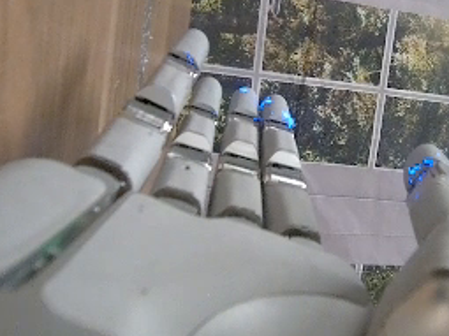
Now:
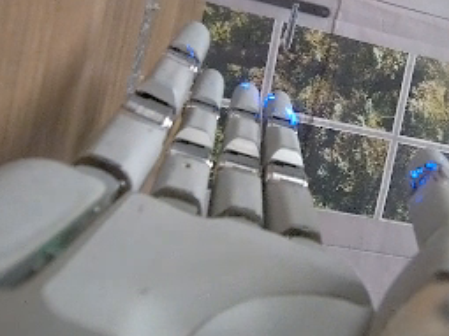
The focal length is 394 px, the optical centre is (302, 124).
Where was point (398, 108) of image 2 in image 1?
[384, 62]
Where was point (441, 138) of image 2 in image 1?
[425, 87]
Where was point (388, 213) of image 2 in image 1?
[380, 161]
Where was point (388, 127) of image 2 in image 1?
[375, 81]
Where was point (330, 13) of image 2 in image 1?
out of view
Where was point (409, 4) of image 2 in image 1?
out of view
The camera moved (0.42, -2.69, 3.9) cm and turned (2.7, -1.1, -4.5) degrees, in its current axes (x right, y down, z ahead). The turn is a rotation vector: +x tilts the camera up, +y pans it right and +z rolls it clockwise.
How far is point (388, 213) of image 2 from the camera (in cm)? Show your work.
Match in image 1: (380, 161)
Lens distortion: small, but non-square pixels can throw off triangulation
Depth by eye ≈ 58.3 cm
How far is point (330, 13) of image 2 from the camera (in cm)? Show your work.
Match in image 1: out of view, so can't triangulate
Depth by eye ≈ 53.5 cm
